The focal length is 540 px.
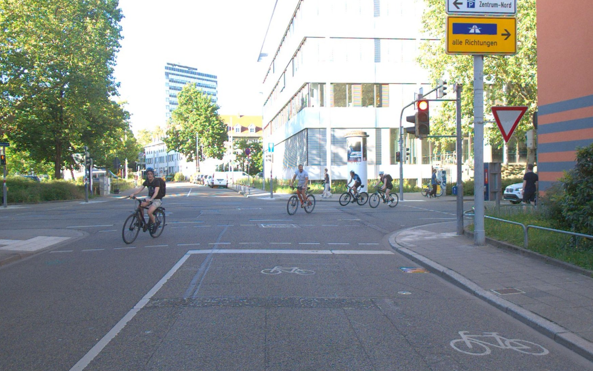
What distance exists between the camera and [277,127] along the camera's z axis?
2825 inches

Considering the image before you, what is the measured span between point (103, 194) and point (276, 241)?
34.6m

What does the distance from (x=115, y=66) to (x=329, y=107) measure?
1653 cm

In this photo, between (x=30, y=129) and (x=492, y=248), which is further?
(x=30, y=129)

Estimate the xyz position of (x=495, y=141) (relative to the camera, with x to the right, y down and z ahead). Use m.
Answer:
(14.87, -3.10, 40.77)

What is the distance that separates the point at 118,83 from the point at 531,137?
34238 millimetres

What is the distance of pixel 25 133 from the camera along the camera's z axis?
138 ft

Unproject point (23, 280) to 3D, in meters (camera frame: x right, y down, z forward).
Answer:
(-4.50, 1.49, 8.98)

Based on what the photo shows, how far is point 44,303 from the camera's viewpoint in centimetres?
708

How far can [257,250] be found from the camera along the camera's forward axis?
37.7 ft

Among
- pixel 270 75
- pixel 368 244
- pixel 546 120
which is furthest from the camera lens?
pixel 270 75

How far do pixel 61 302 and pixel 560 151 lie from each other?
47.6 feet

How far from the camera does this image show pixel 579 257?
8.61 metres

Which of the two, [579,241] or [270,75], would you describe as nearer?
[579,241]

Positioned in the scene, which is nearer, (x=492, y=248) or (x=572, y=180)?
(x=572, y=180)

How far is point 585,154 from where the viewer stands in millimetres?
9082

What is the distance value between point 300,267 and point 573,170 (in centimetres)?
497

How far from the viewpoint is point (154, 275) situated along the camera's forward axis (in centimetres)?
870

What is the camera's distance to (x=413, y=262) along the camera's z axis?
10.2 metres

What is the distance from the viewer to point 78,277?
349 inches

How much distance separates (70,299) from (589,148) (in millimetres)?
8301

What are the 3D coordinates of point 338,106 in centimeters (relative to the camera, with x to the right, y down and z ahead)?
(402, -722, 5216)

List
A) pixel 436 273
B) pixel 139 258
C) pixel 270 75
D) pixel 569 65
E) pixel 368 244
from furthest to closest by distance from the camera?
pixel 270 75 → pixel 569 65 → pixel 368 244 → pixel 139 258 → pixel 436 273
